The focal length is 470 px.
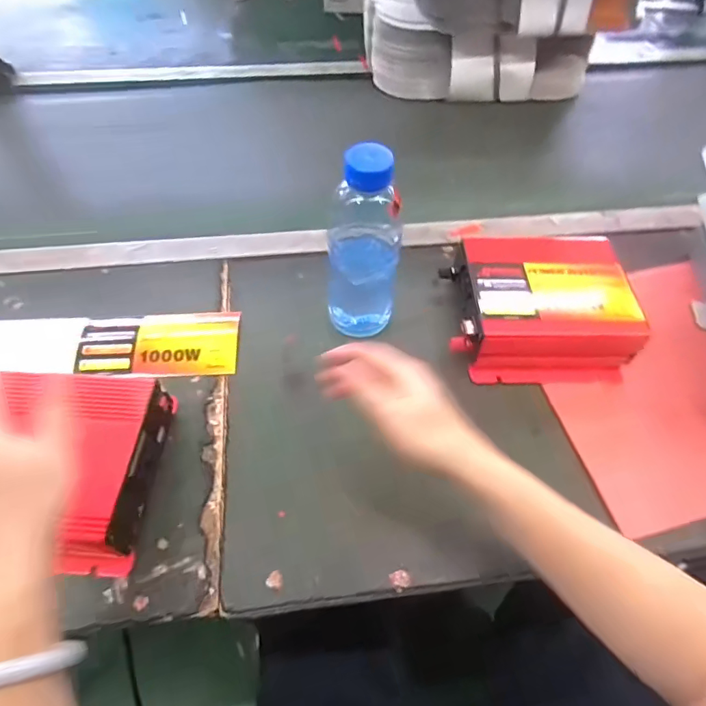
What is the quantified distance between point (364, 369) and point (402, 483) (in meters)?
0.140

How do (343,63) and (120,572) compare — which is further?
(343,63)

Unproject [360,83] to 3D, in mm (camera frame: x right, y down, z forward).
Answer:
(14, -476, 836)

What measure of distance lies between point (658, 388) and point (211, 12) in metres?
1.030

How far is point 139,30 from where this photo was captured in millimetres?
880

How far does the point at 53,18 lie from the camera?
2.913 ft

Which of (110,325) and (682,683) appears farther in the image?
(110,325)

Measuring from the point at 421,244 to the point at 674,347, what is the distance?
31.1 cm

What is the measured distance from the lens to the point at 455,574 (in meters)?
0.420

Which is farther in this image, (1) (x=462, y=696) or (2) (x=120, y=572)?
(1) (x=462, y=696)

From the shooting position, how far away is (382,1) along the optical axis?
2.505 ft

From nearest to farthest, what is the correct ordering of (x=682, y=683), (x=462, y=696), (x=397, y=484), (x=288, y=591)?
(x=682, y=683) → (x=288, y=591) → (x=397, y=484) → (x=462, y=696)

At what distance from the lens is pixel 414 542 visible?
43.0 centimetres

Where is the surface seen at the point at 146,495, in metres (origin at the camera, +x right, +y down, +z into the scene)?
(-0.187, 0.129, 0.428)

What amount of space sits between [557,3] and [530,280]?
433 millimetres

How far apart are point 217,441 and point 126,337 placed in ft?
0.546

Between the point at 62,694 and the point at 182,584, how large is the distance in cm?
10.9

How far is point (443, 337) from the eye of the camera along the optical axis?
585 mm

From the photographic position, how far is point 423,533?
0.433 metres

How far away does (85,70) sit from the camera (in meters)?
0.800

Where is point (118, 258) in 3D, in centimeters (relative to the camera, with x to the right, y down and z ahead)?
(-28.9, -11.6, 58.5)

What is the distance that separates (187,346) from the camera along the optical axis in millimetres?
519

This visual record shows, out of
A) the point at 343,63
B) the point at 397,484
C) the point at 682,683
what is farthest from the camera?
the point at 343,63
